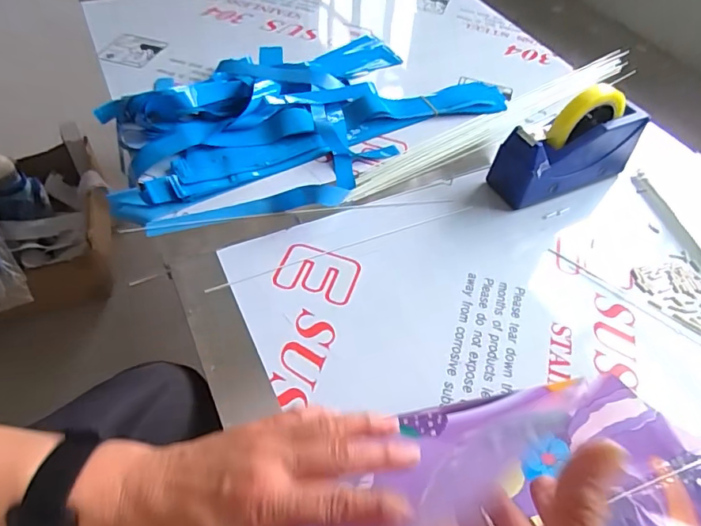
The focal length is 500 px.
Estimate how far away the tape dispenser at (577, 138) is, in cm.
66.0
